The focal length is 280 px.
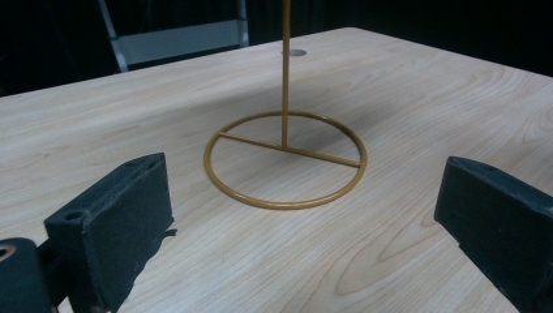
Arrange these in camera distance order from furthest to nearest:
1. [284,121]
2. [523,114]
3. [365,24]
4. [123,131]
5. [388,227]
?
[365,24] > [523,114] > [123,131] > [284,121] > [388,227]

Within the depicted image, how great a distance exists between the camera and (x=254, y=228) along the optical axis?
0.211 meters

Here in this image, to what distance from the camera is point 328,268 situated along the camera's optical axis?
0.185 meters

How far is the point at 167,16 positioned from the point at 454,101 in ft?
6.014

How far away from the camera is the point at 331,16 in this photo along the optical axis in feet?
5.117

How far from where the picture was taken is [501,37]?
117.2 cm

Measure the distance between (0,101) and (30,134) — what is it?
0.135 m

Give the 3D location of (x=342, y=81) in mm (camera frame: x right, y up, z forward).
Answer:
(101, 116, 435)

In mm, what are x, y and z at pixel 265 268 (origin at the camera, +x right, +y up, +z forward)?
(-7, -73, 185)

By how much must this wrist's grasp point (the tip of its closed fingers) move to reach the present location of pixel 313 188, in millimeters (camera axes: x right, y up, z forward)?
(22, -20, 131)

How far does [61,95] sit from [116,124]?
5.75 inches

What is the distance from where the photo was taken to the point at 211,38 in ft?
5.835

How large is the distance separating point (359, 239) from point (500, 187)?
14.2 centimetres

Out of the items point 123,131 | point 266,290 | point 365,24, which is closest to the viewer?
point 266,290

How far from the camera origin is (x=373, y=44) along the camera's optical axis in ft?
1.934

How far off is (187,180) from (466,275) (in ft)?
0.730

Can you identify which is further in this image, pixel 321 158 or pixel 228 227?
pixel 321 158

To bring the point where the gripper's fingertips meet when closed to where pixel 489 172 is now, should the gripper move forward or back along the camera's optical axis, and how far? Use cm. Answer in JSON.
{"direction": "back", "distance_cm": 3.7}

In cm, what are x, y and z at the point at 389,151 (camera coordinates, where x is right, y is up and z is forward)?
(11.4, 0.5, 28.7)

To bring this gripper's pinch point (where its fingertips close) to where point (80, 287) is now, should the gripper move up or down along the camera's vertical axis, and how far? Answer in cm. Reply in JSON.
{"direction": "down", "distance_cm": 1.8}

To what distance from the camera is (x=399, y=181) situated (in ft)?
0.821

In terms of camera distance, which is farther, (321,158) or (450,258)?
(321,158)

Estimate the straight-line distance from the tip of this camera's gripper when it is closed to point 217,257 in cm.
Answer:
11.1

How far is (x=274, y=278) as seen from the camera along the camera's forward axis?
0.590 ft

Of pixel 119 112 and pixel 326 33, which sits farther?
pixel 326 33

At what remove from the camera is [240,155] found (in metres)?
0.283

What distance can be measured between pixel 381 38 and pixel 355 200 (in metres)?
0.527
